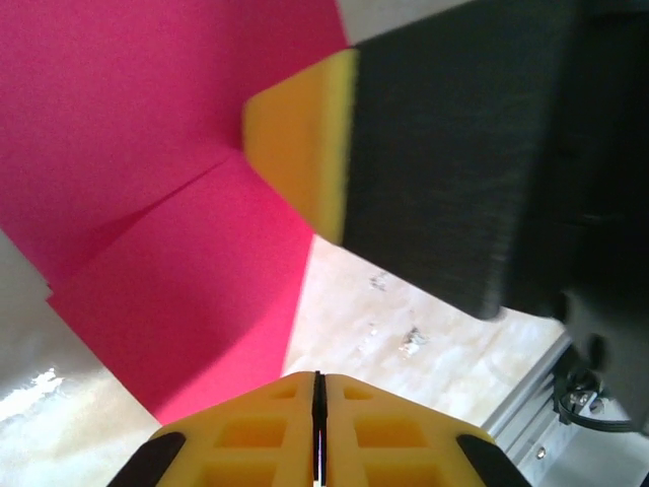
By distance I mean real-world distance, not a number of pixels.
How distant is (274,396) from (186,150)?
6.0 centimetres

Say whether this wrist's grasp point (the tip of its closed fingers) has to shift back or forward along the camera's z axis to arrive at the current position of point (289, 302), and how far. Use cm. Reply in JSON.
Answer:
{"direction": "forward", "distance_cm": 3.3}

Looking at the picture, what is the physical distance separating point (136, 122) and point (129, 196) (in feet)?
0.06

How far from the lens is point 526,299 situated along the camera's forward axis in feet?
0.26

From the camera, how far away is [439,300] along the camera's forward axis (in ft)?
0.57

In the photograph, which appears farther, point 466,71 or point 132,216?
point 132,216

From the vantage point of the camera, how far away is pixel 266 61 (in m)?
0.10

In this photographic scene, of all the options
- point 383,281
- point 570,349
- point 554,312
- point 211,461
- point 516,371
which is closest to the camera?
point 211,461

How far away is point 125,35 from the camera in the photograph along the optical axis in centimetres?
8.3

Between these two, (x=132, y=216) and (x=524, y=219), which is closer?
(x=524, y=219)

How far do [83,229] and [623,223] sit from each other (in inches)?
4.19

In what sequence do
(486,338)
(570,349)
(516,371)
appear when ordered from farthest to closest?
(570,349) > (516,371) > (486,338)

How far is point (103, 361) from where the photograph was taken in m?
0.10

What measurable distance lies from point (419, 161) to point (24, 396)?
100mm

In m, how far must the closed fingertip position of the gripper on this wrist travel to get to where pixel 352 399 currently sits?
0.02

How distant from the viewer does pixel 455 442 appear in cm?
6.2

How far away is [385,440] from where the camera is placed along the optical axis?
73 millimetres

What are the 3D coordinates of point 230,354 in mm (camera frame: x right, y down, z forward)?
(-26, 32, 119)

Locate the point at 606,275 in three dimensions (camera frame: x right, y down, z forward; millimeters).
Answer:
(51, 5, 70)

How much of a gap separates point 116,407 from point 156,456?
0.06 meters

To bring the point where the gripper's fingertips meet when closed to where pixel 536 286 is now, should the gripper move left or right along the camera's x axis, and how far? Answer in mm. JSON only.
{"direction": "right", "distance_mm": 42}

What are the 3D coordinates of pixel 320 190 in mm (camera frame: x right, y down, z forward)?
(1, -11, 77)

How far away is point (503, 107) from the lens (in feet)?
0.20

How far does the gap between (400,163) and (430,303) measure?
114mm

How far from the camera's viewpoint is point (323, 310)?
0.14 m

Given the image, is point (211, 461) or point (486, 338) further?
point (486, 338)

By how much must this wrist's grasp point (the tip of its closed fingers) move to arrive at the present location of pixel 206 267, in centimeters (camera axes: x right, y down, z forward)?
(-3.1, -2.9, 1.3)
